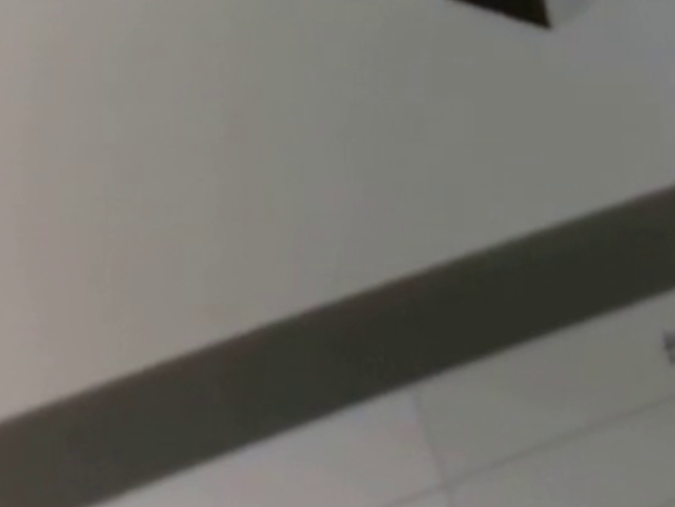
If I'm looking through this camera, how far away is the point at (583,197)? Give it in centimeters. Number only. Answer: 11.2
How far do you reckon the point at (583,197) is from the dark bar near (457,350)? Give it in centimeters. Number only. Answer: 1.5
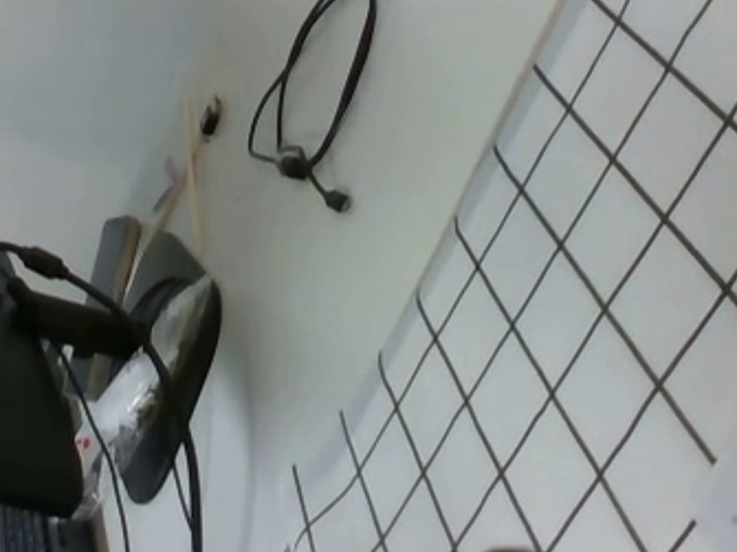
If I'm looking through this camera, how far away is the point at (610,302)? Give it in centimeters. Number only. Answer: 47.8
How far do you reckon the point at (273,9) is from the point at (179,416)? Give it in centimeters. Number only. Answer: 30.9
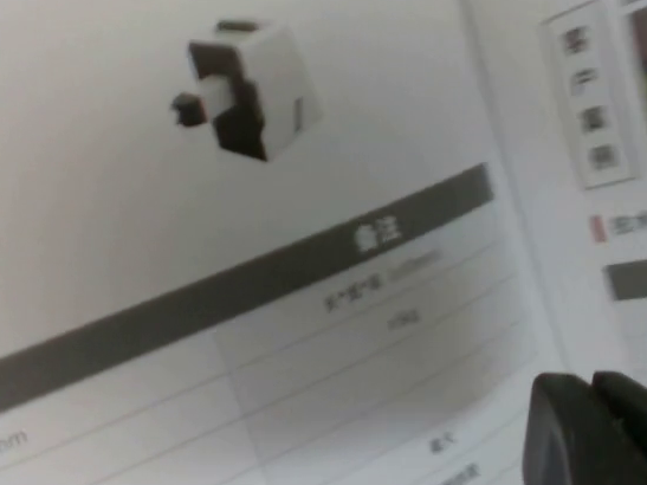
If I'm looking through this camera, how far away is the point at (49,246)? Give it in centimeters. Number only. Answer: 12.3
How far do you reckon the point at (118,393) is from the point at (17,156)? Give it in centimeters. Number only. Answer: 4.5
